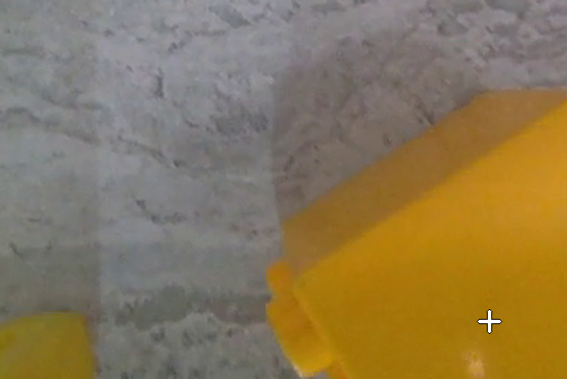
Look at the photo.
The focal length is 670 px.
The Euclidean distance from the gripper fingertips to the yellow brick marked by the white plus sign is 0.029 metres.
